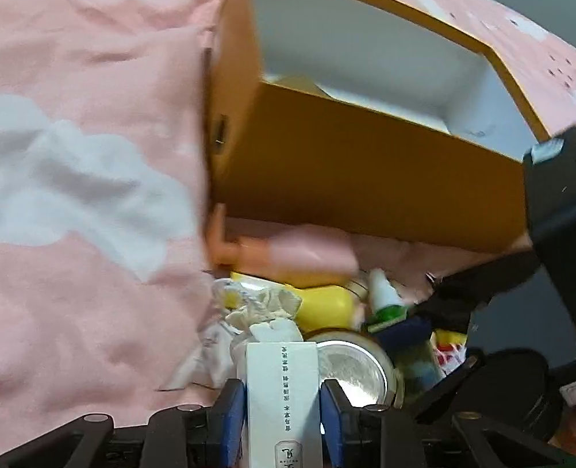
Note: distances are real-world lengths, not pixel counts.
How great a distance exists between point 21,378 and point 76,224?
0.087 meters

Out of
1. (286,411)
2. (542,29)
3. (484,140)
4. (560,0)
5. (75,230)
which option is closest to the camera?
(286,411)

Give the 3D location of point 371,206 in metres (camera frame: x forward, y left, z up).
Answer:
(0.305, -0.060, 0.020)

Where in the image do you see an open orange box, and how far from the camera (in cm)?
(372, 163), 26.6 cm

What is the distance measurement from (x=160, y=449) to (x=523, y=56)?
3.696 ft

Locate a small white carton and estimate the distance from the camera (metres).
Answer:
(283, 412), 0.132 metres

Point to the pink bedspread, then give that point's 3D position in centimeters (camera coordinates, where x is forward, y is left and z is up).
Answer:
(26, 163), at (17.3, 12.1, 3.7)

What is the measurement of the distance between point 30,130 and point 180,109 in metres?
0.130

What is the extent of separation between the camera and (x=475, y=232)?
0.352 m

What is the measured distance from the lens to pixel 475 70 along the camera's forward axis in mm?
445

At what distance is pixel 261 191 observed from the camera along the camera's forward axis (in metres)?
0.278

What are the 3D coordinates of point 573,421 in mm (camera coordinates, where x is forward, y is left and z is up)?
(132, -115, -71)

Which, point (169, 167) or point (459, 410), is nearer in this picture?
point (459, 410)

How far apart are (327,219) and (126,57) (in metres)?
0.189

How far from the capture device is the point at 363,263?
1.071 feet

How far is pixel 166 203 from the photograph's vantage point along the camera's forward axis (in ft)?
0.746

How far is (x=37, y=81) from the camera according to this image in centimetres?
20.7

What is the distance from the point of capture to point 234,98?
0.256 m

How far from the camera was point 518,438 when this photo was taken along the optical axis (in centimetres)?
7.7

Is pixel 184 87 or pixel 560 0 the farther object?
pixel 560 0
